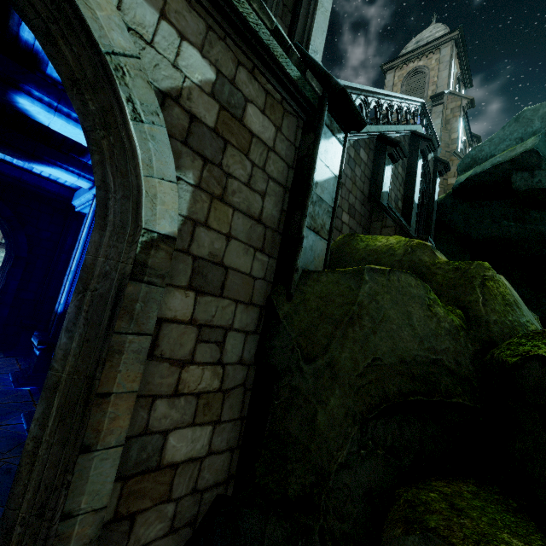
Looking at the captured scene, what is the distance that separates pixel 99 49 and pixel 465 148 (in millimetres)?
25423

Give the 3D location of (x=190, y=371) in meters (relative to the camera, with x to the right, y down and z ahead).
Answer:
(-0.82, 0.98, 2.73)

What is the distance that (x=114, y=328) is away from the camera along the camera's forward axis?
212 centimetres

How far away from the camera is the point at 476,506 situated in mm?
1857

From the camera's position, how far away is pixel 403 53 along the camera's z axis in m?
23.5

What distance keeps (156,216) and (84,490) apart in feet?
7.11

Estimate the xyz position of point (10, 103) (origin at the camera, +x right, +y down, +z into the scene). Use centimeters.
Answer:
(-477, -308, 496)

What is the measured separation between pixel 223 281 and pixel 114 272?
1098 mm

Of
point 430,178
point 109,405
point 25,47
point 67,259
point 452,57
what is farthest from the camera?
point 452,57

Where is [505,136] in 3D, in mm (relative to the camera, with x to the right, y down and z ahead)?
(9188, -5378, 10789)

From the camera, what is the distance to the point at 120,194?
2.27 m

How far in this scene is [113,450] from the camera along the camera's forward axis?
7.09 feet

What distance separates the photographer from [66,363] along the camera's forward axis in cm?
208

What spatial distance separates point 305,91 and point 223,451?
15.1 feet

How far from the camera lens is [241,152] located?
3150 mm

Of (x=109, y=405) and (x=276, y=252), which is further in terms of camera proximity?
(x=276, y=252)

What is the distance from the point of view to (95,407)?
2.06m

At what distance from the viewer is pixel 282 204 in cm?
371

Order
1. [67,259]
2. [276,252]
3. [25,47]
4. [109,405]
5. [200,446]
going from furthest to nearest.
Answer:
[67,259], [25,47], [276,252], [200,446], [109,405]

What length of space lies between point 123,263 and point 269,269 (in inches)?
69.8

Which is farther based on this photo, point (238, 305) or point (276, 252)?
point (276, 252)

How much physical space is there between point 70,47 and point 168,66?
2.47 ft

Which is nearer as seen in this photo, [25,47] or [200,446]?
[200,446]
